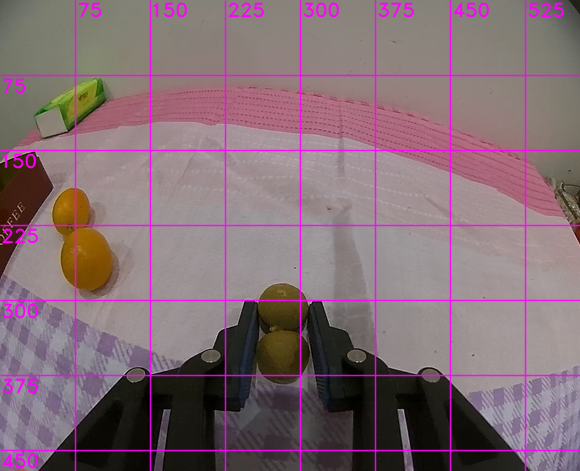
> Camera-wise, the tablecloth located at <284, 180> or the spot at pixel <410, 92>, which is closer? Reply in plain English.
The tablecloth located at <284, 180> is closer.
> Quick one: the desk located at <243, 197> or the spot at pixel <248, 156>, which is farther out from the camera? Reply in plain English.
The spot at pixel <248, 156> is the more distant one.
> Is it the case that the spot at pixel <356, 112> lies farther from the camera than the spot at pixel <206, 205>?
Yes
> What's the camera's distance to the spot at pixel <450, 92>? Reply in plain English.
Somewhere near 30.3 cm.
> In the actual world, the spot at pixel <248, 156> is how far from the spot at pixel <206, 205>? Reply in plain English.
Looks like 7.0 cm.
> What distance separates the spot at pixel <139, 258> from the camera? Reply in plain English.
About 14.0 cm.
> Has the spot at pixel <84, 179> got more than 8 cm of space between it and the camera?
Yes
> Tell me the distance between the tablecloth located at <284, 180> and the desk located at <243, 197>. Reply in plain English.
That's roughly 3.7 cm.
